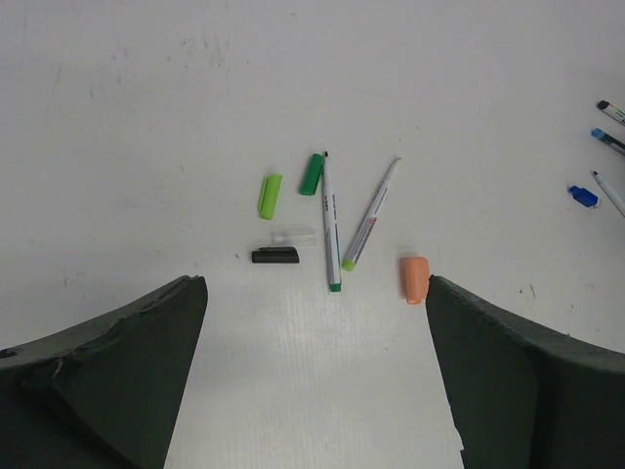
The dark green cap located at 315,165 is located 22.8cm from the end effector's fingertips.
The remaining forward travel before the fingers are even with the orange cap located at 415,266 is 13.1cm.
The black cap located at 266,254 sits 18.6cm from the gripper's fingertips.
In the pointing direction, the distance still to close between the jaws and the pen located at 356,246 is 14.3cm.
